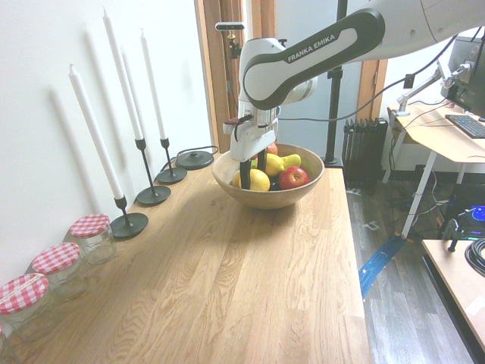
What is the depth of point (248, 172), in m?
0.717
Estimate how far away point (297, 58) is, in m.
0.496
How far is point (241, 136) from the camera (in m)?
0.648
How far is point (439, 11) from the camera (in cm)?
41.1
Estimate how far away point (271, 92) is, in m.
0.533
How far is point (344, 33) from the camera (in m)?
0.455
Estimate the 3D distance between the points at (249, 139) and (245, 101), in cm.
8.3
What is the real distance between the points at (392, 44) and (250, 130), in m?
0.310
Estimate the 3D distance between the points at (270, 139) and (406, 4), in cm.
41.8
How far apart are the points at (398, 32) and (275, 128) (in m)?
0.390
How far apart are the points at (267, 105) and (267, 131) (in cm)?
20.7
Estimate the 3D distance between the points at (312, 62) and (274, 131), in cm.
31.7
